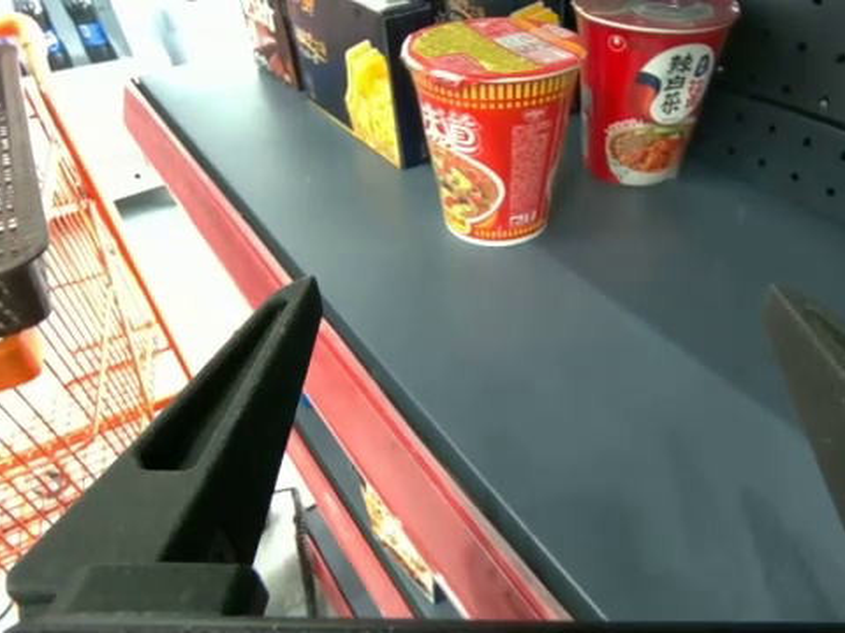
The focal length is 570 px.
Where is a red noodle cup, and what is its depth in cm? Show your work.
Location: (493, 64)
Edge pixels: (422, 114), (561, 144)
Size in the image = √((561 - 422)² + (144 - 114)²) = 142 px
Actual size ≈ 8.3 cm
Depth = focal length · actual size / size in the image = 570 · 8.3 / 142 = 33.3 cm
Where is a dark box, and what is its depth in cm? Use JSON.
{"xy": [349, 34], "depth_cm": 41.2}
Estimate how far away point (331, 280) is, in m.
0.351
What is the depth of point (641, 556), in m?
0.227
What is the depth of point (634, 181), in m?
0.412
